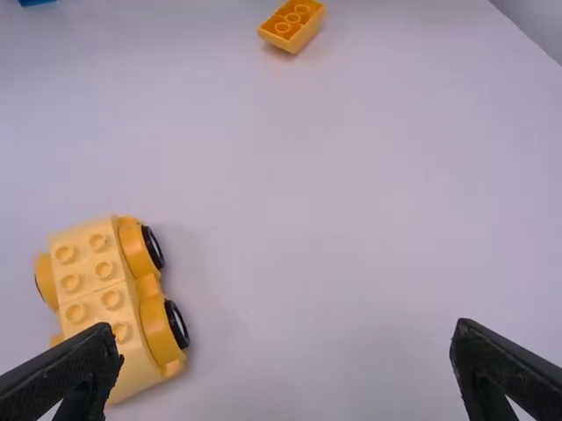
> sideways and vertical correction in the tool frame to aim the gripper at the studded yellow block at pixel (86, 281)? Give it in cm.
left by 9.6 centimetres, then down by 2.9 centimetres
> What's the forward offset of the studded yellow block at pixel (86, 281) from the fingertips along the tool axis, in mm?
65 millimetres
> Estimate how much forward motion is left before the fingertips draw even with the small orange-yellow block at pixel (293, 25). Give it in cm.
27.0 centimetres
